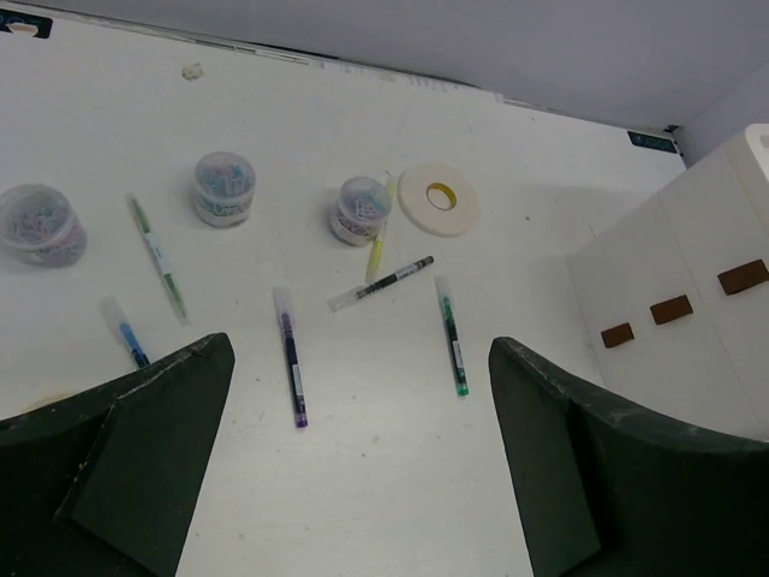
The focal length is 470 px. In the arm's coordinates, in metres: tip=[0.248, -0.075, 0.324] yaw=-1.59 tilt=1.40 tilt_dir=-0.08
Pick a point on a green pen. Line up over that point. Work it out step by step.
Green pen: at (161, 263)
Where the gripper would land: (248, 473)
Offset right in the picture ≈ -0.108 m
Offset up in the picture ≈ 0.186 m
Picture right, in the arm's axes = (cos(yaw), sin(yaw)) = (cos(-1.59), sin(-1.59)) = (-0.019, -1.000)
Picture up, in the arm's axes = (-sin(yaw), cos(yaw)) = (1.000, -0.019)
Move = offset right · picture right + offset up · picture up = -0.108 · (-0.019, -1.000) + 0.186 · (1.000, -0.019) = (0.188, 0.104) m
Target = tip + move = (0.248, -0.075) + (0.188, 0.104) = (0.436, 0.029) m
Distance to move = √(0.188² + 0.104²) = 0.215 m
Lined up to begin with (within 0.02 m)? 0.215 ≥ 0.02, so no
